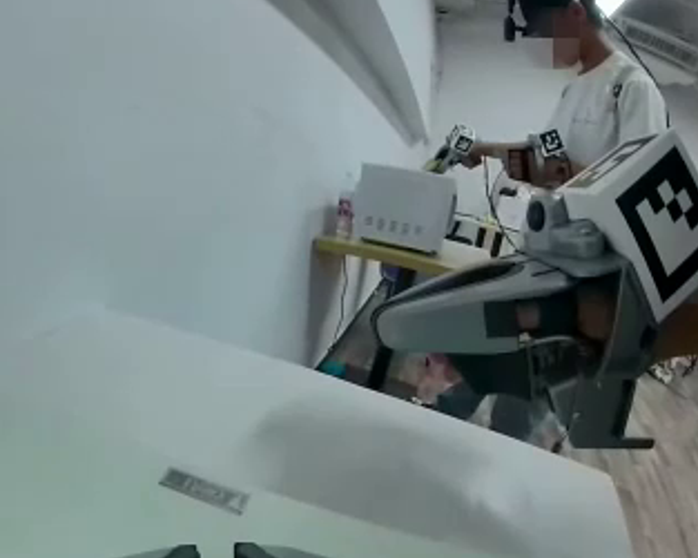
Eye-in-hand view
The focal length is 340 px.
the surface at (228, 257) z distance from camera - 692 millimeters
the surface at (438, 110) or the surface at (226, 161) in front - the surface at (226, 161)
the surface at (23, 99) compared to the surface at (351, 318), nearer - the surface at (23, 99)
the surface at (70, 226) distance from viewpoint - 319 millimeters
